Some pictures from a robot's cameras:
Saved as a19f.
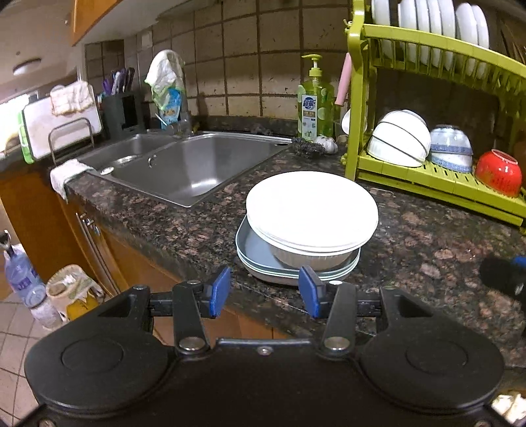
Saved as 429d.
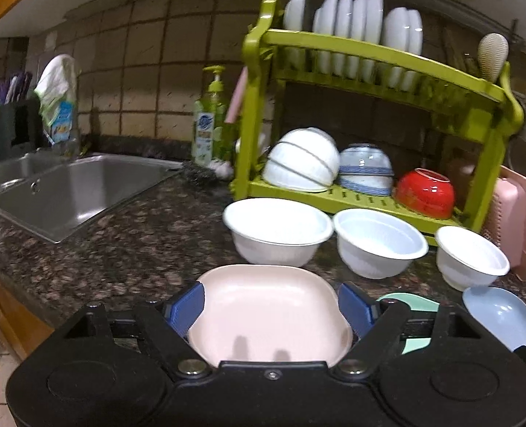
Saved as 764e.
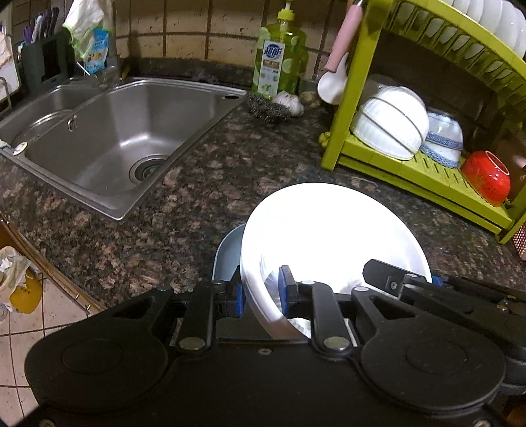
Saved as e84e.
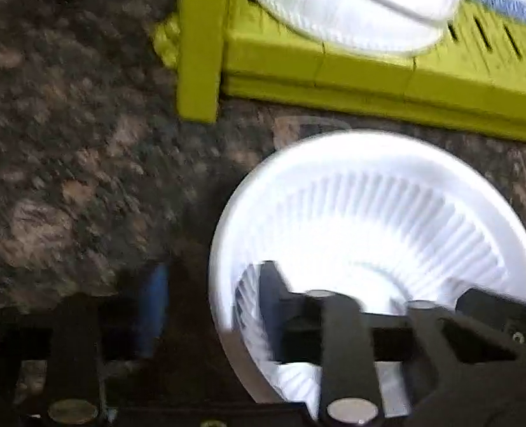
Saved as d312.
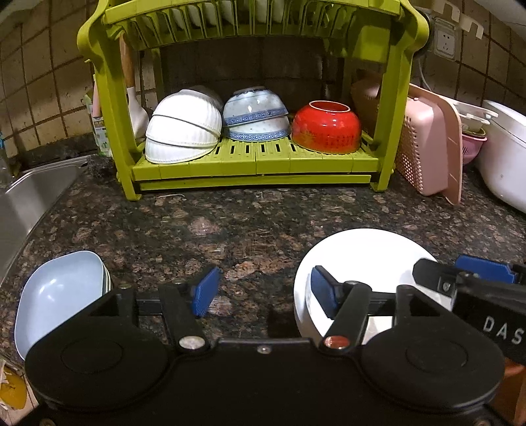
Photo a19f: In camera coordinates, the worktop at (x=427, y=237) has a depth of 30 cm.
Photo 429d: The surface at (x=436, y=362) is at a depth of 5 cm.
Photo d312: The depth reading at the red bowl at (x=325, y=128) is 34 cm.
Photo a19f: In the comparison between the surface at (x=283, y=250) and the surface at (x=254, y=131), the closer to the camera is the surface at (x=283, y=250).
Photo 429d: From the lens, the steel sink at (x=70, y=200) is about 69 cm away.
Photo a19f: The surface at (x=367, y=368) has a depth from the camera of 5 cm.
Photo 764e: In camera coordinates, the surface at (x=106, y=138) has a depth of 57 cm.
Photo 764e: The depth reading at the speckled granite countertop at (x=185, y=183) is 30 cm.
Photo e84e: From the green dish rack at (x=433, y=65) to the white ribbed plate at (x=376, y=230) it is 9 cm.
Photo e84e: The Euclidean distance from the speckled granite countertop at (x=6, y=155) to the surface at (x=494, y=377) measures 24 cm.
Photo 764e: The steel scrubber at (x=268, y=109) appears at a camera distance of 42 cm.
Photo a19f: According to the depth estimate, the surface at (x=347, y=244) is 19 cm from the camera.
